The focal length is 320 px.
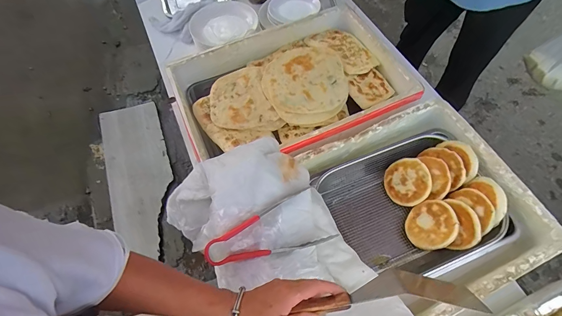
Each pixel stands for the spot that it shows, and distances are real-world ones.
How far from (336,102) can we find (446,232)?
1.317ft

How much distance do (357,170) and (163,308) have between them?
1.722 ft

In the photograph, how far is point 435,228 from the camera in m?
0.687

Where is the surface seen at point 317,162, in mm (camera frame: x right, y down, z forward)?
(85, 11, 745)

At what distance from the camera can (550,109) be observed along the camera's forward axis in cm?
171.5

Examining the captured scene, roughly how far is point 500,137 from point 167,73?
5.458ft

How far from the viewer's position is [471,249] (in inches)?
25.64

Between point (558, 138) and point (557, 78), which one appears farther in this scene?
point (558, 138)

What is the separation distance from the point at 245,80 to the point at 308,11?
1.084ft

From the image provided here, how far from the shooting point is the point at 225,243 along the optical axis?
533 millimetres

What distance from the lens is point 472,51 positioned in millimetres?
1192

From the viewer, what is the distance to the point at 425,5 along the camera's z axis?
115.4cm

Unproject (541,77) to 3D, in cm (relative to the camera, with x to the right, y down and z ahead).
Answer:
(87.9, -27.1, 107.4)

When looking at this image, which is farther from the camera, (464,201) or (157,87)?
(157,87)

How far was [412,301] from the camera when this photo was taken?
672 mm

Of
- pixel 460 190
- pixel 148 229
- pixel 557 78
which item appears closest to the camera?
pixel 460 190

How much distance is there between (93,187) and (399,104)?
1403mm

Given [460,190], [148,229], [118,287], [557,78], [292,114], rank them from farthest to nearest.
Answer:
[148,229] → [557,78] → [292,114] → [460,190] → [118,287]

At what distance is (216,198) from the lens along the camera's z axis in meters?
0.564

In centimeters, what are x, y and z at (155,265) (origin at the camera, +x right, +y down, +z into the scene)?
(-15.5, 13.4, 39.4)

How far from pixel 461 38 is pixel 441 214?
81.1cm

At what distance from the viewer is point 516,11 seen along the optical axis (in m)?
1.009

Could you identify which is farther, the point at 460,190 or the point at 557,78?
the point at 557,78
